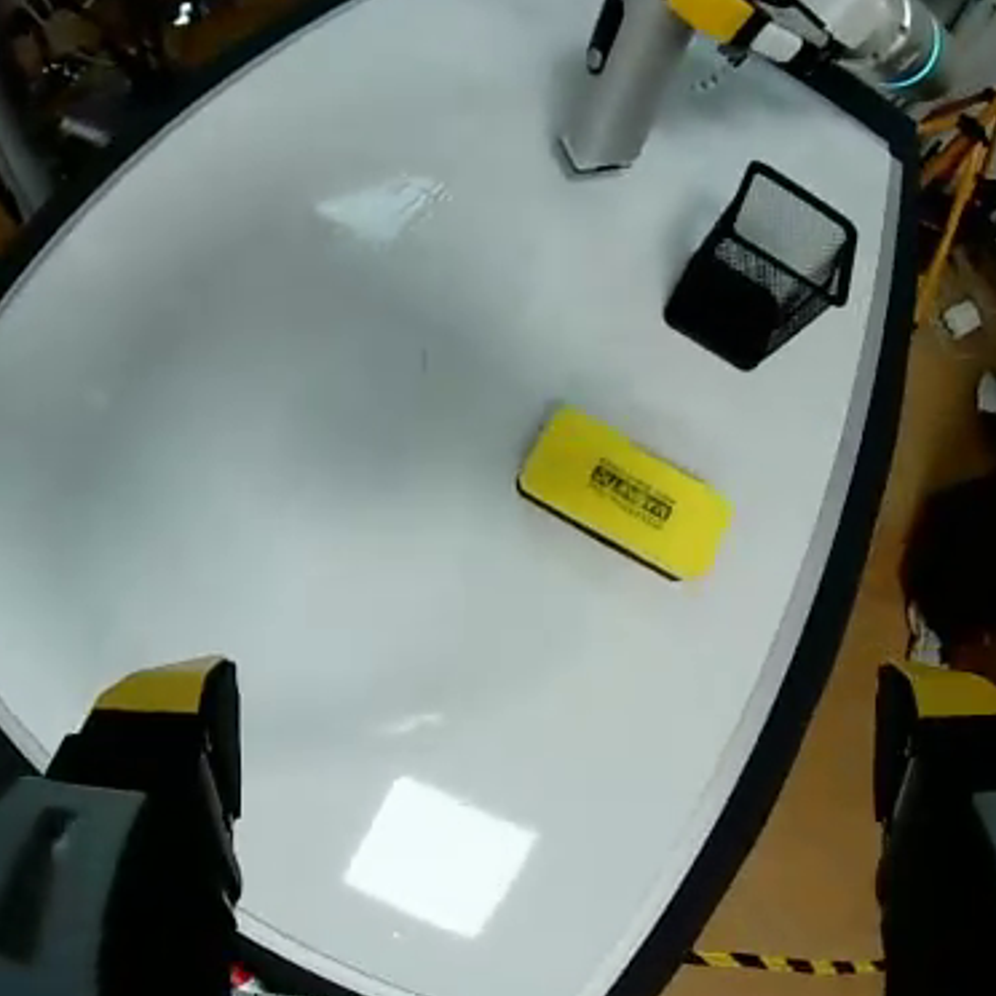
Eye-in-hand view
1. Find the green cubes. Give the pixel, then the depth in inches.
I can't find the green cubes in this picture.
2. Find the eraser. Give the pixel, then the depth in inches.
x=625, y=491, 11.2 inches
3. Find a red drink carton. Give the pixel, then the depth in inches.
I don't see the red drink carton anywhere in the frame.
